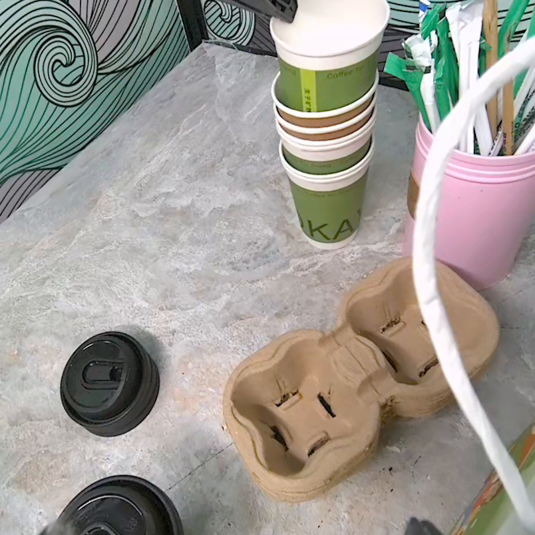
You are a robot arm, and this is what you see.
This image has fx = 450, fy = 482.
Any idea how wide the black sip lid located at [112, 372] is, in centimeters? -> Maybe 9.0cm.
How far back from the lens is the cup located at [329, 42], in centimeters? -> It's roughly 32.4cm from the lens.
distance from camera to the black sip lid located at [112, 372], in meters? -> Estimated at 0.420m.
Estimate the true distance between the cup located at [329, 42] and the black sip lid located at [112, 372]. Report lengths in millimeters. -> Roughly 315mm.
